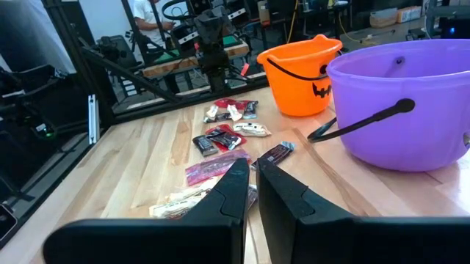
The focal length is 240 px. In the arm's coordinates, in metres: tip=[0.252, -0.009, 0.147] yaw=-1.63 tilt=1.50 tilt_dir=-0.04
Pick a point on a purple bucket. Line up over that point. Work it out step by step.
Purple bucket: pixel (416, 70)
Going straight down, the gripper lands: below the image
Offset right in the image ≈ 0.252 m
Offset up in the image ≈ 0.265 m
Image right, in the arm's axes = (cos(yaw), sin(yaw)) = (cos(-1.63), sin(-1.63)) = (-0.059, -0.998)
Image up, in the arm's axes = (-sin(yaw), cos(yaw)) = (0.998, -0.059)
Move = offset right × image right + offset up × image up = 0.252 × (-0.059, -0.998) + 0.265 × (0.998, -0.059) = (0.250, -0.267) m
Goal = tip + move = (0.252, -0.009) + (0.250, -0.267) = (0.502, -0.276) m
Distance to move = √(0.250² + (-0.267)²) = 0.366 m
Lined up before moving (within 0.02 m)? 0.366 ≥ 0.02, so no
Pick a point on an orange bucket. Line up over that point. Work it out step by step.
Orange bucket: pixel (294, 61)
Going straight down, the gripper lands: below the image
Offset right in the image ≈ 0.093 m
Offset up in the image ≈ 0.347 m
Image right, in the arm's axes = (cos(yaw), sin(yaw)) = (cos(-1.63), sin(-1.63)) = (-0.059, -0.998)
Image up, in the arm's axes = (-sin(yaw), cos(yaw)) = (0.998, -0.059)
Move = offset right × image right + offset up × image up = 0.093 × (-0.059, -0.998) + 0.347 × (0.998, -0.059) = (0.341, -0.113) m
Goal = tip + move = (0.252, -0.009) + (0.341, -0.113) = (0.593, -0.122) m
Distance to move = √(0.341² + (-0.113)²) = 0.359 m
Lined up before moving (within 0.02 m)? 0.359 ≥ 0.02, so no
